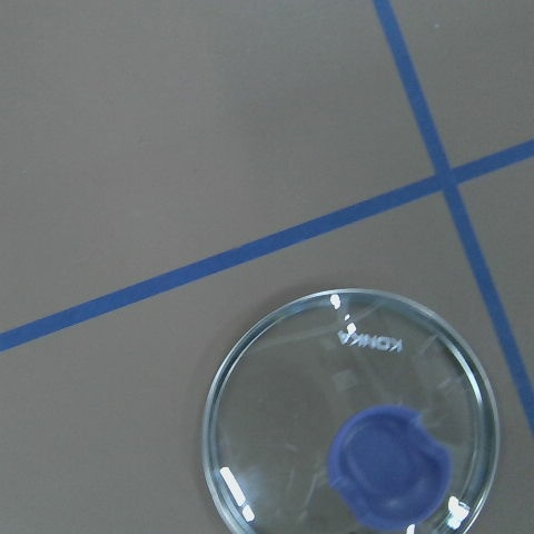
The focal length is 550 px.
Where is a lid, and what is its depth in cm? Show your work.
Position in the image: (357, 383)
Opposite edges: (206, 411), (495, 411)
Apparent span = 495 - 206 = 289 px
Physical span ≈ 17.7 cm
Distance = focal length · physical span / apparent span = 550 · 17.7 / 289 = 33.7 cm
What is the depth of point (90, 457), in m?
0.313
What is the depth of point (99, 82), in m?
0.316
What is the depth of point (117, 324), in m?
0.314
